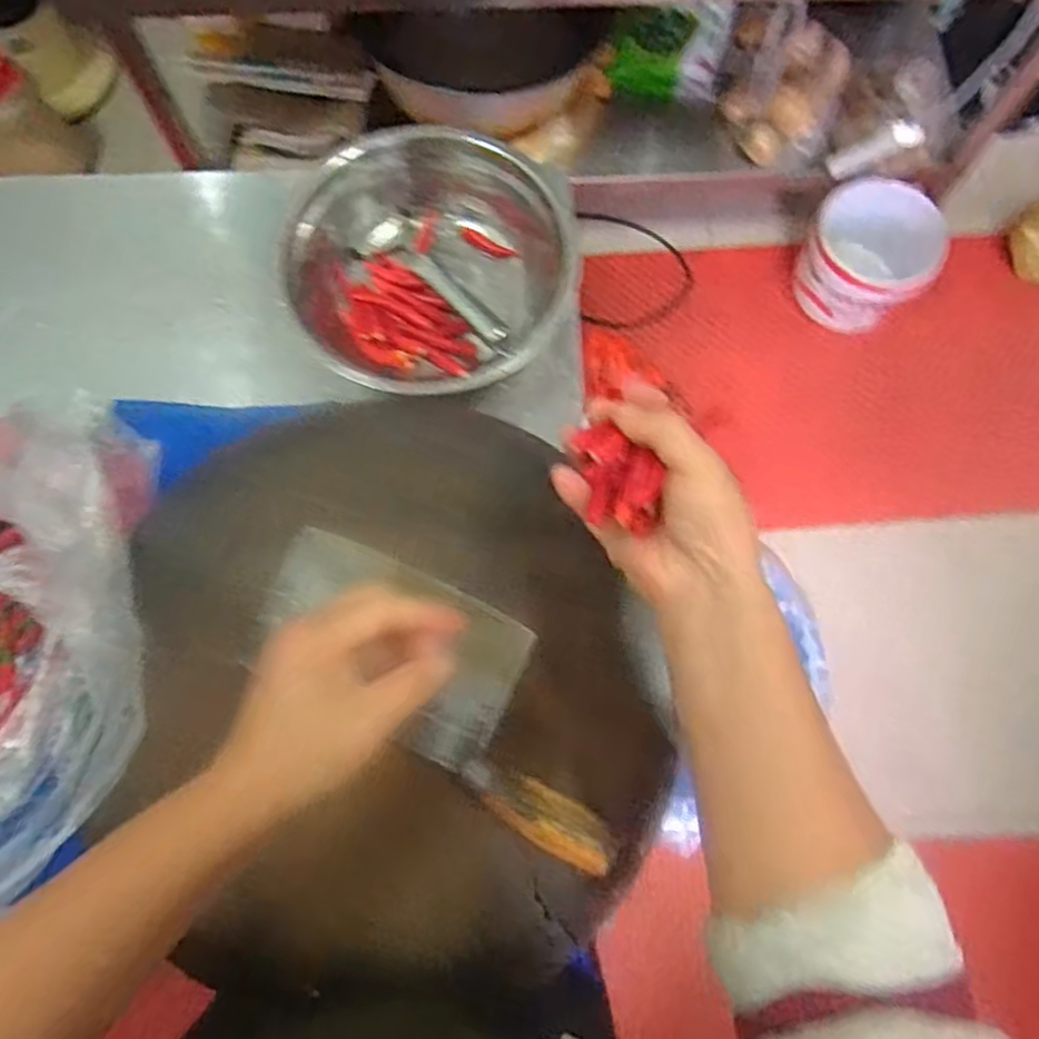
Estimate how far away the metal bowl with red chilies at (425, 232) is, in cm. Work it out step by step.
Edge pixels: (278, 261), (581, 259)
Actual size ~ 23.0 cm
Size in pixels = sqrt((581 - 278)**2 + (261 - 259)**2) = 303 px
Focal length ~ 740 px
Distance from the camera = focal length * actual size / size in pixels = 740 * 23.0 / 303 = 56.2 cm
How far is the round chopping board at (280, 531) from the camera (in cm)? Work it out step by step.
Edge pixels: (91, 818), (662, 814)
Actual size ~ 36.7 cm
Size in pixels = sqrt((662 - 91)**2 + (818 - 814)**2) = 571 px
Distance from the camera = focal length * actual size / size in pixels = 740 * 36.7 / 571 = 47.6 cm
